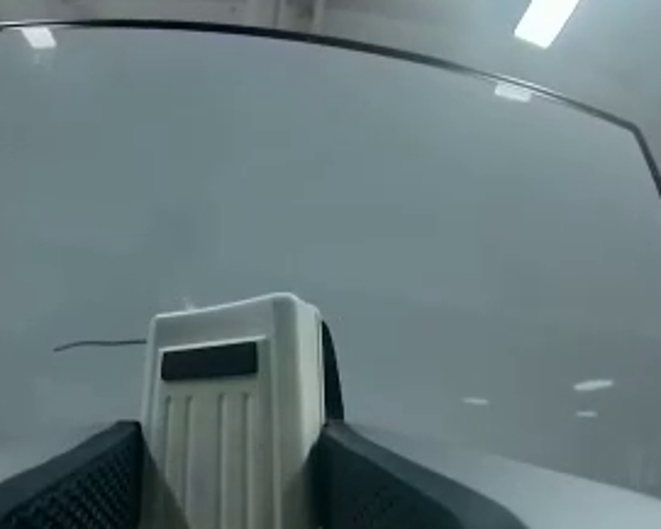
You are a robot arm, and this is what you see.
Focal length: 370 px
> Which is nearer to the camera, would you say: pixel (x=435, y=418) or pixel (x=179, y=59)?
Pixel (x=435, y=418)
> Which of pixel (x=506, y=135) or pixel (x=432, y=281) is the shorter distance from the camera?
Pixel (x=432, y=281)
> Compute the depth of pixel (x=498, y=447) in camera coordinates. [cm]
29.2 cm
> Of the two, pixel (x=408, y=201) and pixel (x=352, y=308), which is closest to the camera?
Pixel (x=352, y=308)
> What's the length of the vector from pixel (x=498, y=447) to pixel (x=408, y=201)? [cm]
23.5 cm
